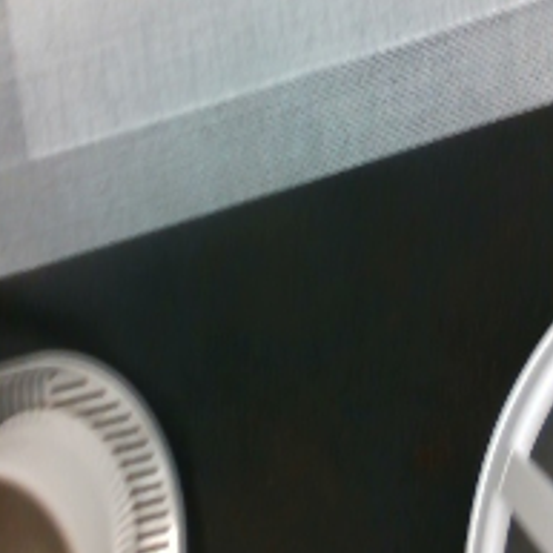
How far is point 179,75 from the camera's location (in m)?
0.425

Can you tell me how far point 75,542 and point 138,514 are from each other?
9.0 centimetres

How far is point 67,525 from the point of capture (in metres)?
0.315

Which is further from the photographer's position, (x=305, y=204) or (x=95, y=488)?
(x=305, y=204)

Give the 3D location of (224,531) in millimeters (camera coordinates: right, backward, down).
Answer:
(-31, -430, 103)

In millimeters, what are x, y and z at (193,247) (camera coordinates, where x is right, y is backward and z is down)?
(-50, -426, -12)

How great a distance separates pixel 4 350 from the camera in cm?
42.2

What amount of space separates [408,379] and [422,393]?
0.41 inches

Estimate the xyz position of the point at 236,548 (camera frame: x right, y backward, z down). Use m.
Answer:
(-0.024, -0.430, 0.110)

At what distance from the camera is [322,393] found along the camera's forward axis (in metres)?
0.429

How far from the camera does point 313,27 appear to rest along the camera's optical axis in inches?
16.74

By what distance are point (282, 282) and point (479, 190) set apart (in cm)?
12.6

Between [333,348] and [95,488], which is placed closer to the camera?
[95,488]

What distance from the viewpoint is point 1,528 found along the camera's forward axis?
1.305ft

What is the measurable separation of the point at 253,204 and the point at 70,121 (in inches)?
4.48

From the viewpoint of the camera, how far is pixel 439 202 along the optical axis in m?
0.428

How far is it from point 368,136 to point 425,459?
13.7 cm

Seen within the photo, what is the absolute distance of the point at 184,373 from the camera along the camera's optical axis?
0.427m

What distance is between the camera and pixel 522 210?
1.405ft

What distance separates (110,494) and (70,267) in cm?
9.7
